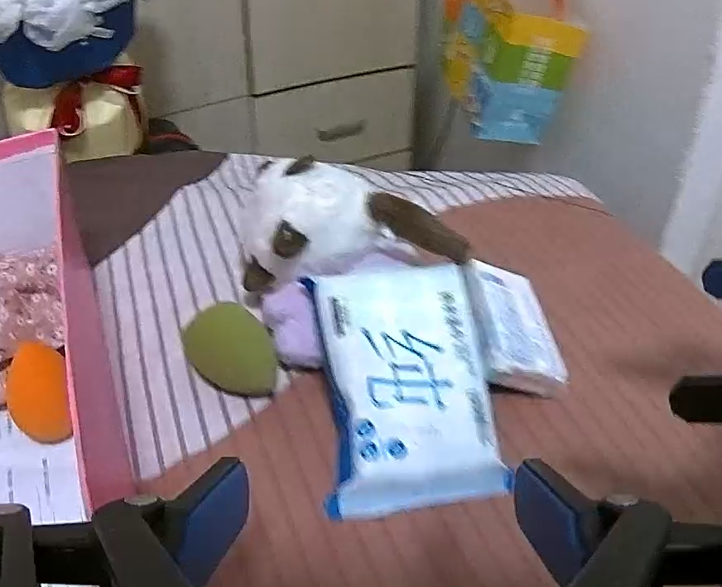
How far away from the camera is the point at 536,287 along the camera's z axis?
0.381 m

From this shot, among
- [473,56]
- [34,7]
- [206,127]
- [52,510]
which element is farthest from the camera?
[206,127]

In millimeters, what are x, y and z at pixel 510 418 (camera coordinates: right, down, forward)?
(74, 62, 297)

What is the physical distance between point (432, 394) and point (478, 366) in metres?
0.028

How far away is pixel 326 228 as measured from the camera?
316mm

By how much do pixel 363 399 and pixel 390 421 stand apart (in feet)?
0.049

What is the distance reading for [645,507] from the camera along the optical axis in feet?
0.314

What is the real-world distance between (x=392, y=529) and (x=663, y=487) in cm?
13.3

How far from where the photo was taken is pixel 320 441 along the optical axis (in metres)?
0.285

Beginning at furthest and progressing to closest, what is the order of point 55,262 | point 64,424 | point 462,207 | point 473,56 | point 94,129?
point 473,56 > point 94,129 > point 462,207 > point 55,262 > point 64,424

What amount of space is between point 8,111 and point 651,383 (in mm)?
802

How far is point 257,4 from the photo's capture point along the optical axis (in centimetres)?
94.3

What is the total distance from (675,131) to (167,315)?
0.612 metres

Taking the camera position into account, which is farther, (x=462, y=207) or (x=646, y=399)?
(x=462, y=207)

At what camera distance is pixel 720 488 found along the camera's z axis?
25.8 cm

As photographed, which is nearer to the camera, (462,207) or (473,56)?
(462,207)

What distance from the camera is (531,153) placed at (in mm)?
920

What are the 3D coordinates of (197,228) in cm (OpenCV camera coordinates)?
(-11.3, -4.5, 41.5)

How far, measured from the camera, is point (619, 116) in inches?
28.70

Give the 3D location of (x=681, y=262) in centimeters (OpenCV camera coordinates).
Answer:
(43.7, -4.7, 76.3)

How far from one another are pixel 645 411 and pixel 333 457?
6.55 inches

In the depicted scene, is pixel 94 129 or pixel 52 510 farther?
pixel 94 129

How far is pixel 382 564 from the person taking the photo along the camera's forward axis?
9.24 inches
